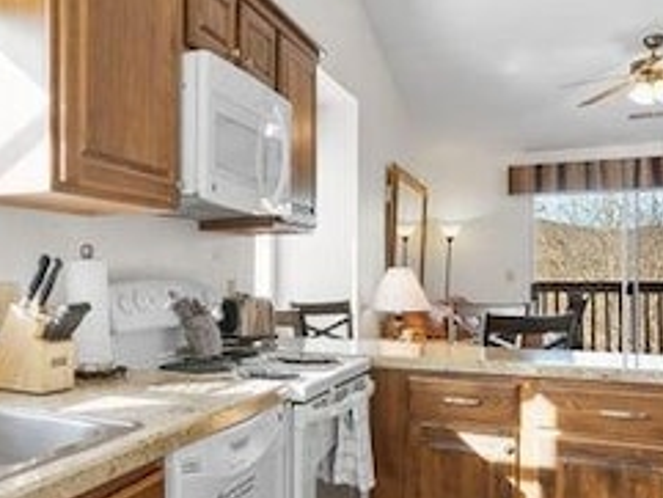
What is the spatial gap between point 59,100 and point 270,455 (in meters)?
0.93

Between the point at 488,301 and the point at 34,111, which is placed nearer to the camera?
the point at 34,111

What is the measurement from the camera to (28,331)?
1557mm

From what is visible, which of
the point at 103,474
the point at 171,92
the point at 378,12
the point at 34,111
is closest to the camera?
the point at 103,474

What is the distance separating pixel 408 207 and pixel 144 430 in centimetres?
599

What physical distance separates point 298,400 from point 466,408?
0.87 m

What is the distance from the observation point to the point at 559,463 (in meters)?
2.52

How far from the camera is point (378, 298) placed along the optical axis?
16.5 feet

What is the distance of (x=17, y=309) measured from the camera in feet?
5.23

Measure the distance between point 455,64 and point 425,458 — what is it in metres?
4.37

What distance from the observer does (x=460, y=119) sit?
7433mm

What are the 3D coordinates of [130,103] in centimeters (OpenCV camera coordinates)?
(-48, -34, 173)

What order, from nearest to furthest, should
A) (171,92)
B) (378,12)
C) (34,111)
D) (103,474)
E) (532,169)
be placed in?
(103,474), (34,111), (171,92), (378,12), (532,169)

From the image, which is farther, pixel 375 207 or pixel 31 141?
pixel 375 207

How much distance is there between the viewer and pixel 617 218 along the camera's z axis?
846cm

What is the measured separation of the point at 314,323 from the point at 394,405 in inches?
73.5

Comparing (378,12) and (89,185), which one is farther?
(378,12)

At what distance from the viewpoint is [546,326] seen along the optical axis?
3579 millimetres

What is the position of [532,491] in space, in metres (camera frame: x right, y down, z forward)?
(0.57, 0.74, 2.54)

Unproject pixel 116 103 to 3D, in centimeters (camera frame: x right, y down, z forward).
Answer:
(-49, -33, 167)

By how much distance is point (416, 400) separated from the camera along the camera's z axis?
2.63 metres

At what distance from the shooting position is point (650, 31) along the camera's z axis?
5903mm

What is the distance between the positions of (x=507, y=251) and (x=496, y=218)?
1.14 ft
